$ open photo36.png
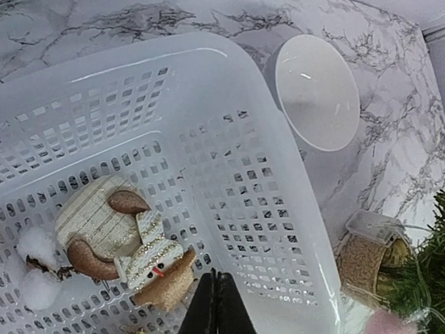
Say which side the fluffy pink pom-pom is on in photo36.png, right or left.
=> right
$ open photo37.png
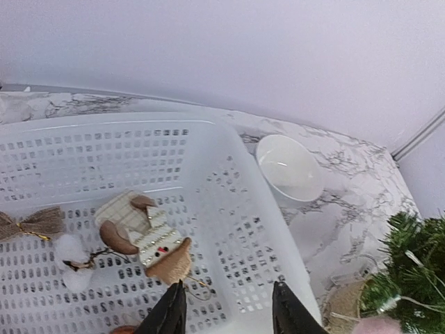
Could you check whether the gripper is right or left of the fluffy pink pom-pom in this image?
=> left
